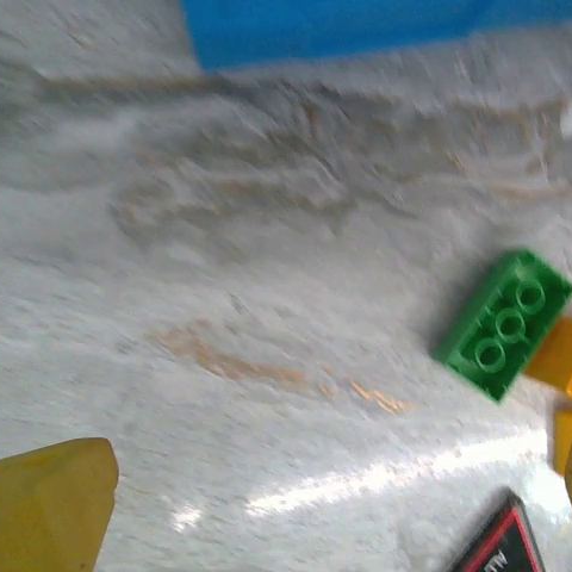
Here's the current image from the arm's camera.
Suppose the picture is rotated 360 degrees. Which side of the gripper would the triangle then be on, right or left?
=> right
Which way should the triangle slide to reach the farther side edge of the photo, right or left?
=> left
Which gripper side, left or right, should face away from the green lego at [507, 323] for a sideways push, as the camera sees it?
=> left
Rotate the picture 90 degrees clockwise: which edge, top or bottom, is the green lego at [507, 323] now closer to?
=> bottom
